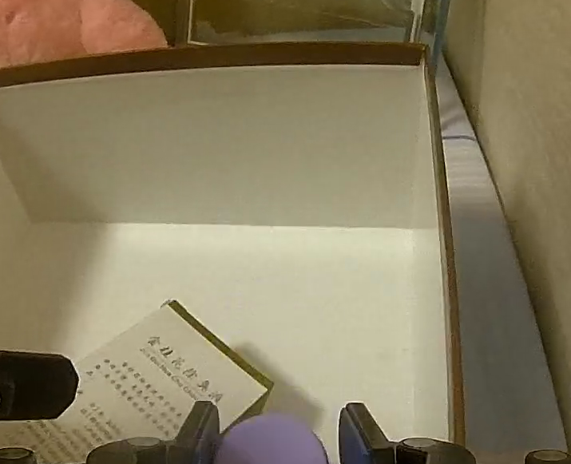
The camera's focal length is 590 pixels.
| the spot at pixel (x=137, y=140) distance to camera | 30.8 centimeters |
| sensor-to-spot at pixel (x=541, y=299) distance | 29.0 centimeters |
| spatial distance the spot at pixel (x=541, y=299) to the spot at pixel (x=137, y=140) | 22.7 centimeters |
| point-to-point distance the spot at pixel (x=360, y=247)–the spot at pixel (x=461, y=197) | 8.3 centimeters |
